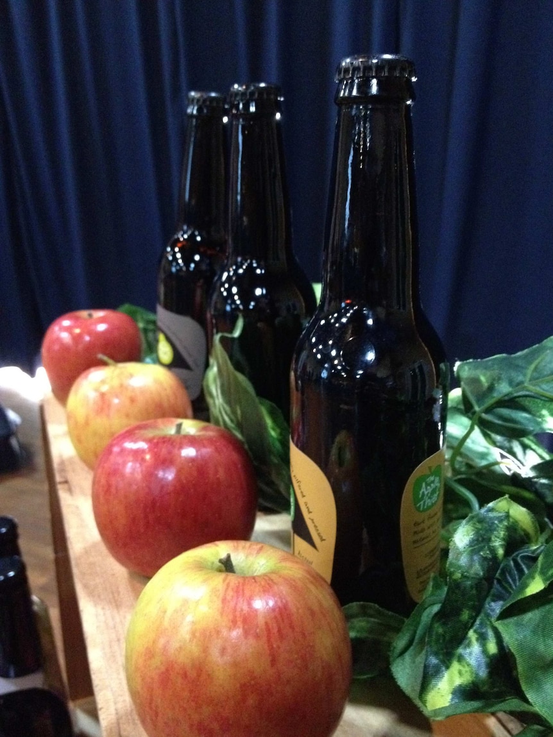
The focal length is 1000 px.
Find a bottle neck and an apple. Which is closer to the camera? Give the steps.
Bottle neck: at (372, 208), depth ≈ 41.7 cm
Apple: at (172, 491), depth ≈ 47.4 cm
Comparison: 41.7 < 47.4
Closer: bottle neck
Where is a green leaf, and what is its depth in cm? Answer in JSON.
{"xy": [466, 619], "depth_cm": 37.8}
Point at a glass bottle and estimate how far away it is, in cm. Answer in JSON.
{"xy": [370, 364], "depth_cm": 41.3}
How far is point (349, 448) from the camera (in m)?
0.42
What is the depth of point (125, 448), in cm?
49.3
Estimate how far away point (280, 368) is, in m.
0.55
